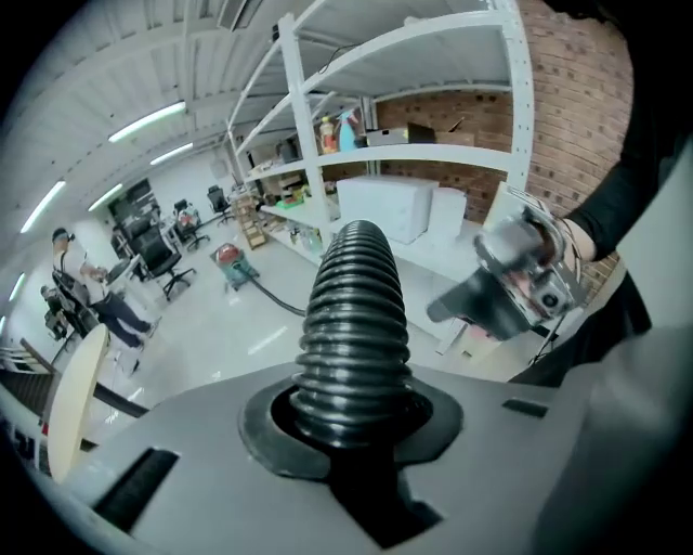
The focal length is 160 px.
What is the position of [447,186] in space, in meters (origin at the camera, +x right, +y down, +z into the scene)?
(0.680, -0.623, 0.951)

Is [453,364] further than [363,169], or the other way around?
[363,169]

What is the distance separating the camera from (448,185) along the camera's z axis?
94.2 centimetres

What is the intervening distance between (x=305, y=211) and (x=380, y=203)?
3.060ft

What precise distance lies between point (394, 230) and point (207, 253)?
3.666 metres

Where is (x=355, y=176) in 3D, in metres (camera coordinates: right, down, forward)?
(0.065, -1.009, 1.488)

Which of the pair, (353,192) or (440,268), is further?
(353,192)

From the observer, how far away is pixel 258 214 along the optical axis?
244.2 cm

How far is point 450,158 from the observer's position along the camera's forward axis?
38.3 centimetres

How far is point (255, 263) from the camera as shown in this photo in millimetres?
2038

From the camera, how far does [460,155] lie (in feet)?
1.173

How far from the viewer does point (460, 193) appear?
1.825 ft

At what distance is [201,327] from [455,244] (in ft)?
7.102

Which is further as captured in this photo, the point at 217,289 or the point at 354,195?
the point at 217,289

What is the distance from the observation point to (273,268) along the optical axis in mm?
1890

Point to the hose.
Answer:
[354, 315]

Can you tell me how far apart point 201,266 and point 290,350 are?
2583 mm

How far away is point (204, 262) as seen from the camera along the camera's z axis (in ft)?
7.817
